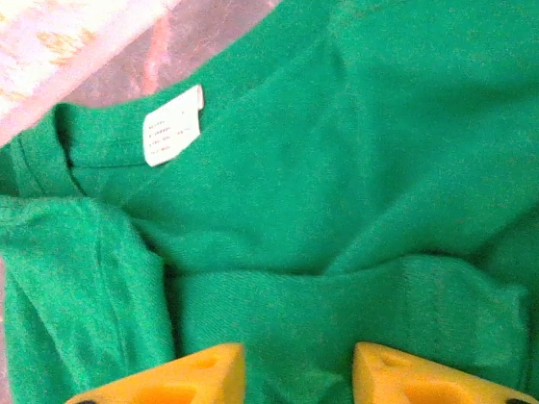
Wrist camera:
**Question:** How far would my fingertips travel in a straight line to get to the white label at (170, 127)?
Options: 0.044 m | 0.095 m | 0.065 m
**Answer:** 0.095 m

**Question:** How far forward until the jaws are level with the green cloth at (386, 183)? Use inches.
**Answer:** 0.7 in

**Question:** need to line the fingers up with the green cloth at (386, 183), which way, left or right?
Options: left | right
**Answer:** right

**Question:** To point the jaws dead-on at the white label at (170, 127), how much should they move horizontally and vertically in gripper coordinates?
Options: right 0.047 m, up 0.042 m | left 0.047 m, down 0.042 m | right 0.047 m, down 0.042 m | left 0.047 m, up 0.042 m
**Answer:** left 0.047 m, up 0.042 m

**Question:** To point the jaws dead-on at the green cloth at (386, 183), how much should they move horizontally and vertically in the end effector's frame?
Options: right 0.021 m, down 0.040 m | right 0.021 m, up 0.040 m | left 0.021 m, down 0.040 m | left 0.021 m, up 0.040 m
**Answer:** right 0.021 m, up 0.040 m

